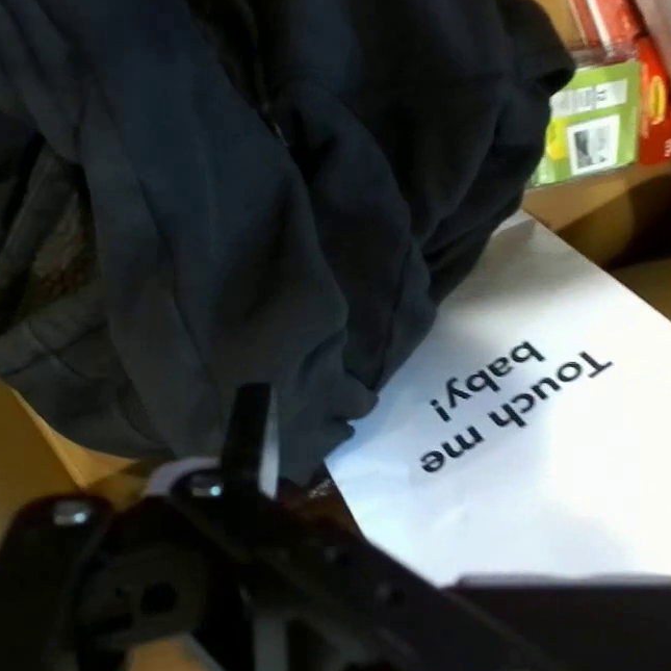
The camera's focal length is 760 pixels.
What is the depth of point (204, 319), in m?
0.36
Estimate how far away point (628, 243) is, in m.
0.63
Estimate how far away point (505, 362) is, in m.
0.47
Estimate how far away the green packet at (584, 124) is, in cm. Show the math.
True size ≈ 7.6 cm
Edge pixels: (584, 67), (584, 175)
Size in the image = 175 − 67 = 108 px
Distance = focal length × true size / size in the image = 760 × 7.6 / 108 = 53.5 cm
